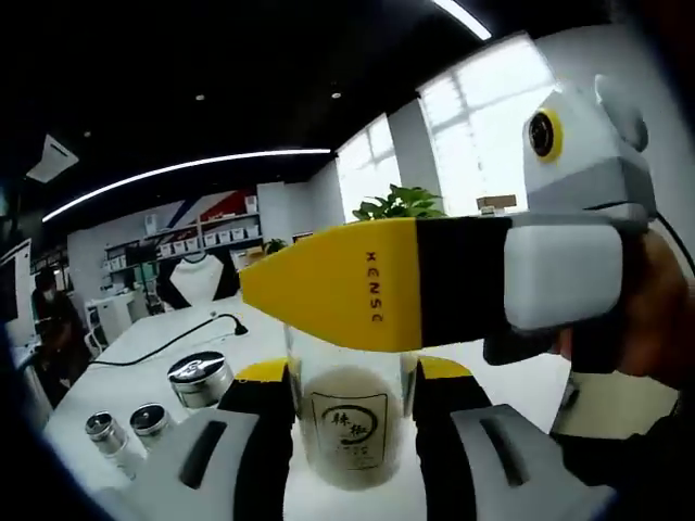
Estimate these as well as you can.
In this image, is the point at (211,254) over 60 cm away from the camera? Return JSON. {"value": true}
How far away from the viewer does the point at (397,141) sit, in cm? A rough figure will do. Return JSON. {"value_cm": 287}
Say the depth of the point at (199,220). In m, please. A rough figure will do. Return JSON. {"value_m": 4.20}
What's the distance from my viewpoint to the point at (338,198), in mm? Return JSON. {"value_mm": 4601}
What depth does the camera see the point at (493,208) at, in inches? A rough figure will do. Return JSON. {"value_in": 34}
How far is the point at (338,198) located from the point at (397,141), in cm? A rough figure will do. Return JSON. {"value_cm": 201}
